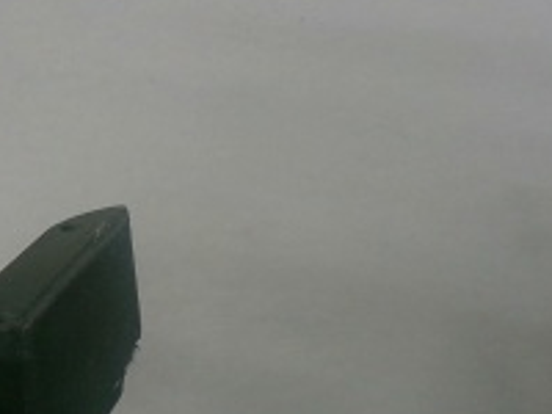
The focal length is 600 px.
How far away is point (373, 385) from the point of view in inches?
4.75

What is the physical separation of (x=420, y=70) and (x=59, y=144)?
0.306ft

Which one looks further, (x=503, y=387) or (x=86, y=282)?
(x=503, y=387)

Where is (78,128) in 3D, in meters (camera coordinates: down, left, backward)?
(-0.020, 0.050, -0.156)

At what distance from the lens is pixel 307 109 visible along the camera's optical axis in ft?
0.500

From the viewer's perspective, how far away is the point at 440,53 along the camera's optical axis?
0.513 ft

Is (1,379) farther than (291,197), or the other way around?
(291,197)

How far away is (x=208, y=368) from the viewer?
0.126 m

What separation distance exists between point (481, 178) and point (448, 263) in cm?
2.3

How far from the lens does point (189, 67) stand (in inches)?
6.35

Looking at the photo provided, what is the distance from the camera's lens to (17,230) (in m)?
0.144

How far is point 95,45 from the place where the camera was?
0.168 meters

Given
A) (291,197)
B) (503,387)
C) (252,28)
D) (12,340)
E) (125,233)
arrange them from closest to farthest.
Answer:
(12,340)
(125,233)
(503,387)
(291,197)
(252,28)

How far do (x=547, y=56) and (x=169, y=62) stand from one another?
98 millimetres

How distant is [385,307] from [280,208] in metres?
0.034

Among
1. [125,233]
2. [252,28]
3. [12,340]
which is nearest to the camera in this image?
[12,340]

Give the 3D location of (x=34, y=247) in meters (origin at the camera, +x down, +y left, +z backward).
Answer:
(0.006, 0.034, -0.086)

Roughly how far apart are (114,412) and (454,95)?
4.27 inches

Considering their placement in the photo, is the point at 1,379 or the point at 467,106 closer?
the point at 1,379

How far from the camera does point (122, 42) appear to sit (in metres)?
0.167

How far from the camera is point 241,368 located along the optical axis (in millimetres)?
125

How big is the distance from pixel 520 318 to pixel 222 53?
10.0 centimetres

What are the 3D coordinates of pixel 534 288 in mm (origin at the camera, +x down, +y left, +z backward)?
(18, -56, -126)
